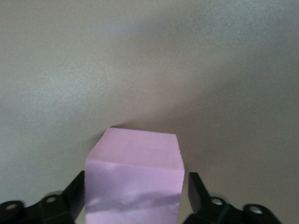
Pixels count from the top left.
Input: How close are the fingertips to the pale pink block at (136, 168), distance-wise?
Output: ~6.5 centimeters
